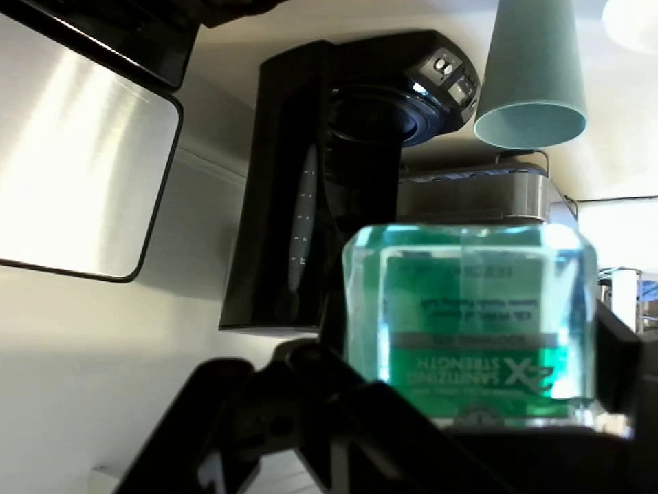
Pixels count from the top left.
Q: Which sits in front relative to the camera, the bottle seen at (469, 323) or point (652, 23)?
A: bottle seen at (469, 323)
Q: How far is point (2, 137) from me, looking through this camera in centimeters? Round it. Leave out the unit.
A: 38
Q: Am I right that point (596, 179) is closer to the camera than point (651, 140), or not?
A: No.
